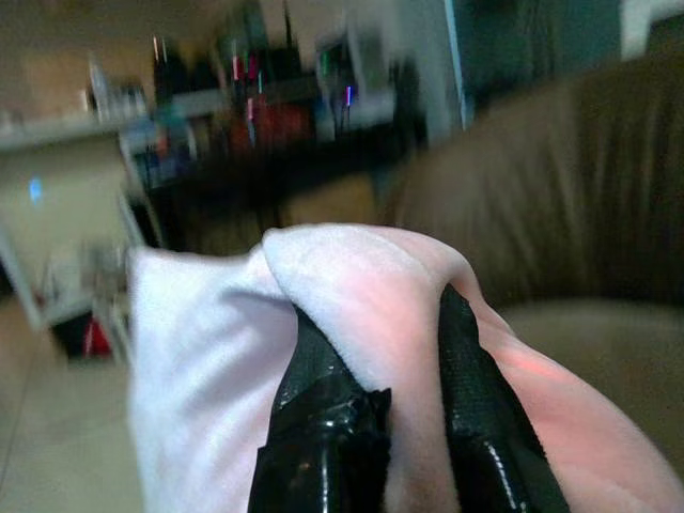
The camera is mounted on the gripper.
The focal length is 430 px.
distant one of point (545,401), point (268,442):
Point (545,401)
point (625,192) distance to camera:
576mm
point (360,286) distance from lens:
67mm
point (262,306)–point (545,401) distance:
69mm
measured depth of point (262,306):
110mm
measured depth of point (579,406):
92mm
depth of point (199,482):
108mm
